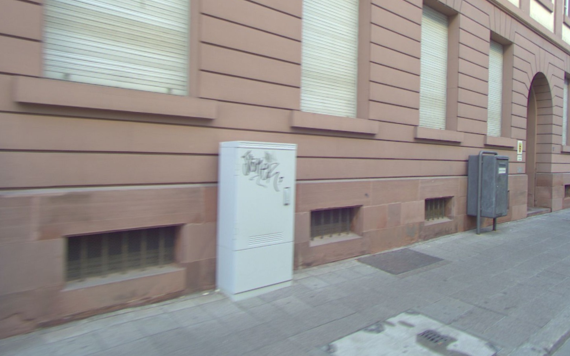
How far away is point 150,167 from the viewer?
357cm

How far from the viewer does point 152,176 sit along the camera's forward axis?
3574mm

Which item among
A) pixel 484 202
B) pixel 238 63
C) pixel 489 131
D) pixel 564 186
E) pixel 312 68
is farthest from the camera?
pixel 564 186

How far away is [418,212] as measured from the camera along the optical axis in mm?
6445

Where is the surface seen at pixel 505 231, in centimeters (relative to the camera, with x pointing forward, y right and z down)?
(757, 423, 98)

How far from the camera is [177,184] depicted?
3.72m

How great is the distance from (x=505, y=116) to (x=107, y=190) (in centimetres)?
904

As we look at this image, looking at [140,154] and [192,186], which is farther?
[192,186]

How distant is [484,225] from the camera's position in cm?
803

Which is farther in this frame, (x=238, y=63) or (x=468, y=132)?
(x=468, y=132)

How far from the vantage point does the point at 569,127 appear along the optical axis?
41.5ft

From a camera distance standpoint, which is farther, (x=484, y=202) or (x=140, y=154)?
(x=484, y=202)

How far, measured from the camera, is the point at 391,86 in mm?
5879

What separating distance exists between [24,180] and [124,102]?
3.11ft

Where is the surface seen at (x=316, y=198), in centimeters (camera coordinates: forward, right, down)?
(490, 40, 25)

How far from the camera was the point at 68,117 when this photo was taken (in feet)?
10.1

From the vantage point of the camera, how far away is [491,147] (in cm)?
833

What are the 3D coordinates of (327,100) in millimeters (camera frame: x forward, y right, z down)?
(5329, 587, -1028)

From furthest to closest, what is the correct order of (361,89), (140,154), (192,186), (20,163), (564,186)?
(564,186) → (361,89) → (192,186) → (140,154) → (20,163)

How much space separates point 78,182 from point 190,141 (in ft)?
3.41

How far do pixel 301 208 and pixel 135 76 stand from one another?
2.32 m

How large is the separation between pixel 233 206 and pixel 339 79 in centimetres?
262

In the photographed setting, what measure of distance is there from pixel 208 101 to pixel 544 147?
11.2 meters
